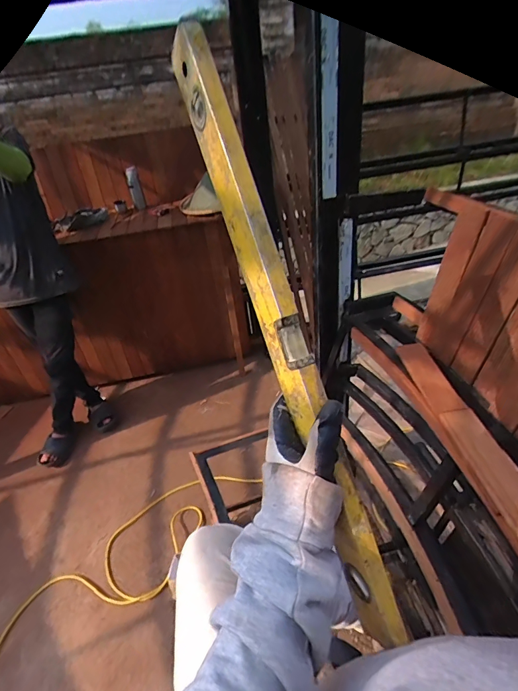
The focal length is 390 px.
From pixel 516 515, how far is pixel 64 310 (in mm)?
1688

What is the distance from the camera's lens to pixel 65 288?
1.612 metres

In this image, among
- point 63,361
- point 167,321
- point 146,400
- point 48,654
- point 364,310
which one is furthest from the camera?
point 146,400

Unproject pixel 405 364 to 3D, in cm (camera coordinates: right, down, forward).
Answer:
(34.5, 4.4, 91.5)

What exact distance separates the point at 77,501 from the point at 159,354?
0.785 m

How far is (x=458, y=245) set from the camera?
98.8cm

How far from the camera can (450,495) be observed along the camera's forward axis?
90.0cm

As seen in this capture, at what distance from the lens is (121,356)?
2.075 metres

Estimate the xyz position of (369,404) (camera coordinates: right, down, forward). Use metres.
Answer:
(0.326, 0.172, 1.144)

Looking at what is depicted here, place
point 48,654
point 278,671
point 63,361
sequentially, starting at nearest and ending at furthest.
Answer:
point 278,671, point 48,654, point 63,361

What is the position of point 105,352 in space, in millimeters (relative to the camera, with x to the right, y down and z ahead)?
(-807, 37, 2047)

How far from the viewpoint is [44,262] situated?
4.962 ft

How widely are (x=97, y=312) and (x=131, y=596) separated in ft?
4.100

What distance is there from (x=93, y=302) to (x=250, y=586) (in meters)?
1.838

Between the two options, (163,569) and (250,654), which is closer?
(250,654)

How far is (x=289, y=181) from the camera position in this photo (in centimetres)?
221.0

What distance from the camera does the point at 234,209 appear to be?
14.55 inches

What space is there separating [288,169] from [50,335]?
1519 mm

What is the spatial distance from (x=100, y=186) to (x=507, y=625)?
90.91 inches

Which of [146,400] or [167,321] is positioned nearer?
[167,321]

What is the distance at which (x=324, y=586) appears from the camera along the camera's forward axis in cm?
31.3

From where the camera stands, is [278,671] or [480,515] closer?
[278,671]

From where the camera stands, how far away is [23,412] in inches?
81.04
